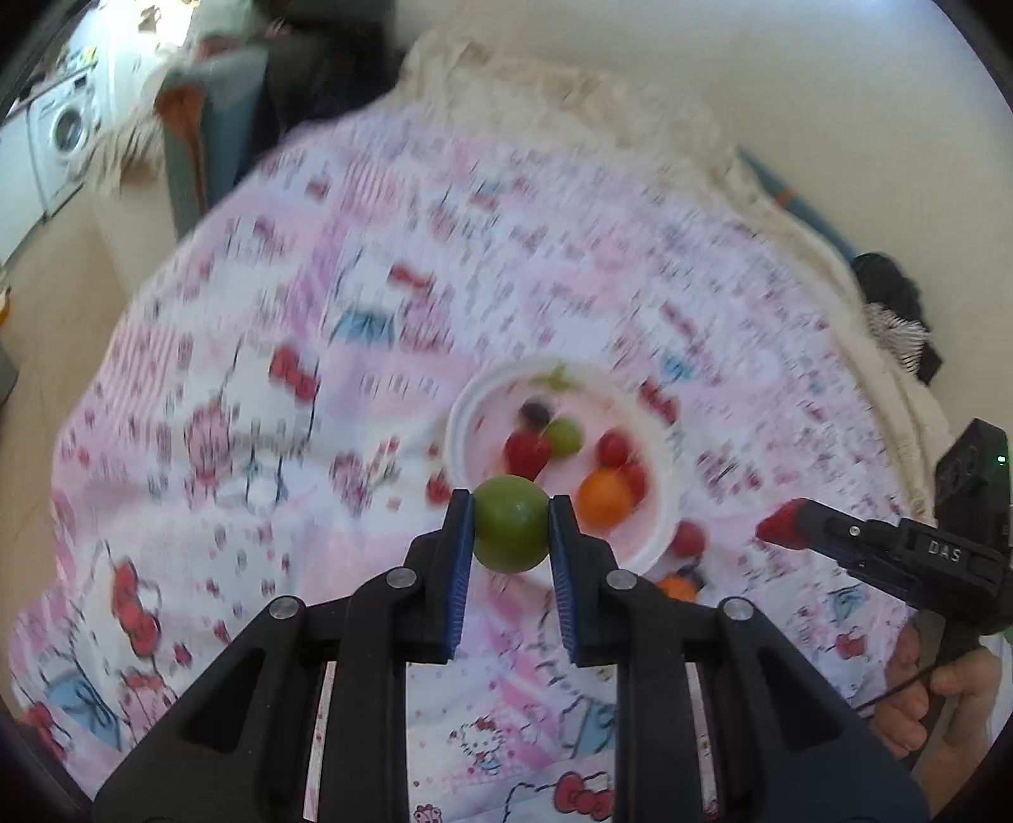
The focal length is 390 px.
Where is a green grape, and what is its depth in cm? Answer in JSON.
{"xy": [563, 436], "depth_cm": 30.3}
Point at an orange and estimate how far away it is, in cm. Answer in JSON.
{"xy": [603, 499], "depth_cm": 27.0}
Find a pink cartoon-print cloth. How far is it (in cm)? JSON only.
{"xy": [284, 380], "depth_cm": 24.1}
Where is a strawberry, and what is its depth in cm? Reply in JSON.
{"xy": [524, 452], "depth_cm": 27.8}
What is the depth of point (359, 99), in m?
0.713
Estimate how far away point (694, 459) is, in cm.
35.1
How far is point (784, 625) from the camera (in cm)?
25.8
